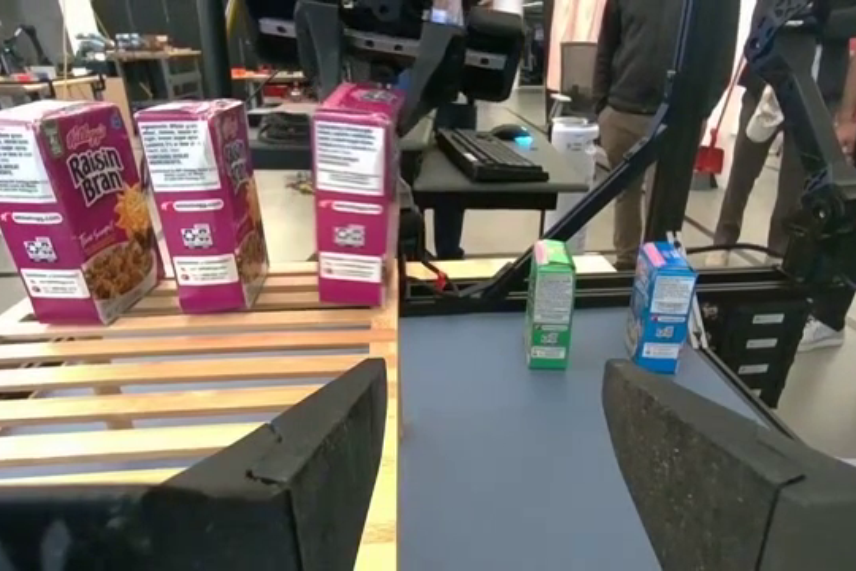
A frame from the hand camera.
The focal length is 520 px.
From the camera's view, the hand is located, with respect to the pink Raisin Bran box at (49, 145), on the right.
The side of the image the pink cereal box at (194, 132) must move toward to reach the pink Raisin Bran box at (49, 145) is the left.
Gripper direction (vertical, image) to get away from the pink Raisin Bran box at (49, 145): down.
